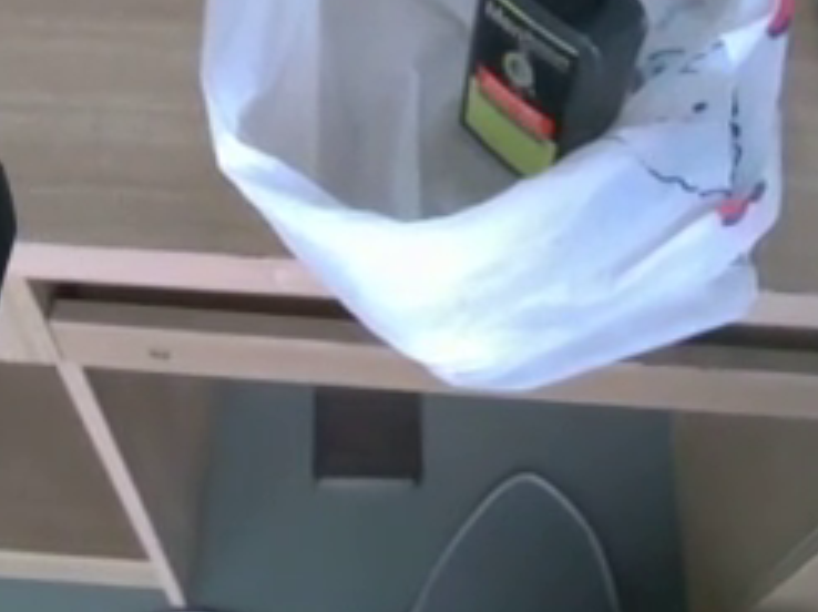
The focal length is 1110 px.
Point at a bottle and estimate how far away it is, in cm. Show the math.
Position in the image: (563, 18)
Edges: (473, 22), (641, 43)
Apparent size = √((641 − 473)² + (43 − 22)²) = 169 px
Actual size ≈ 6.6 cm
Distance from the camera = focal length × actual size ÷ apparent size = 1110 × 6.6 ÷ 169 = 43.3 cm
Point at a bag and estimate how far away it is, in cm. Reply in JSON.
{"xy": [527, 281], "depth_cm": 38.3}
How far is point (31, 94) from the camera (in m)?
0.515
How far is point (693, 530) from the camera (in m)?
1.073
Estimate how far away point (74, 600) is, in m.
1.078
